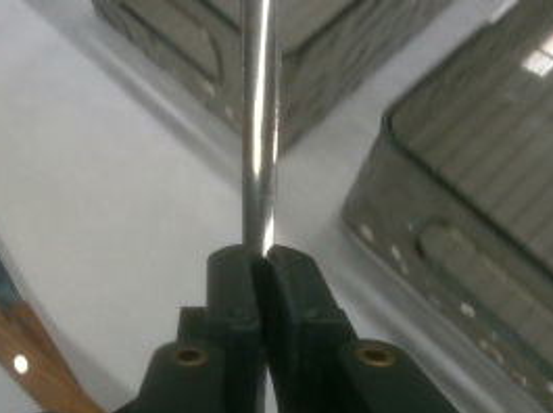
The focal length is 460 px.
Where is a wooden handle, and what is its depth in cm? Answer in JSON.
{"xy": [42, 376], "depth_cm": 18.4}
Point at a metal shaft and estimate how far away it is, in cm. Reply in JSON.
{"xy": [261, 57], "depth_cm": 8.4}
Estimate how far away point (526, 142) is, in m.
0.22
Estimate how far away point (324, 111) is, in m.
0.23
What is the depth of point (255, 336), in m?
0.08
